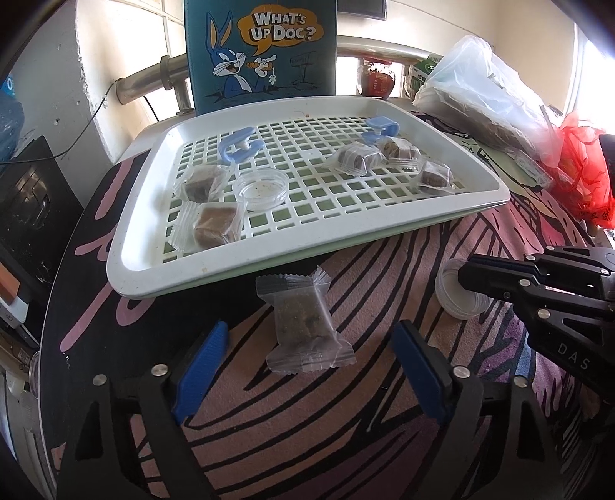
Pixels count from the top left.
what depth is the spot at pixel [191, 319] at 4.8 inches
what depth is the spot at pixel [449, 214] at 5.0 inches
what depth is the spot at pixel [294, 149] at 8.6 inches
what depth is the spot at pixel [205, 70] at 10.6 inches
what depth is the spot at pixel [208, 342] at 3.6 inches
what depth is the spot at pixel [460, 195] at 5.3 inches
